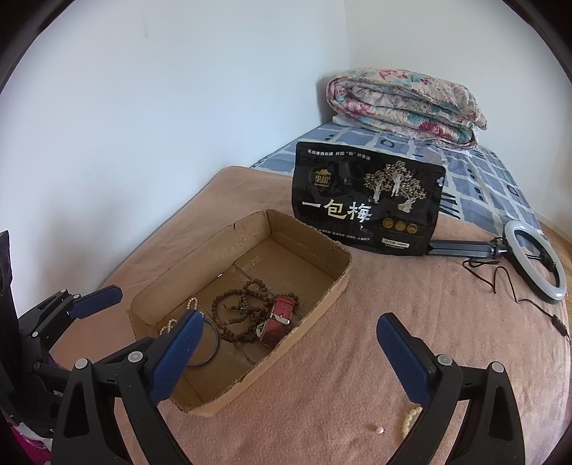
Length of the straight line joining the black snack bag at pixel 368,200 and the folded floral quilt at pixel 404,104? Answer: 75.2 cm.
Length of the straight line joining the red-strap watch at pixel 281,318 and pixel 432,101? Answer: 96.1 cm.
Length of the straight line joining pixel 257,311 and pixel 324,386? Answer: 12.5 cm.
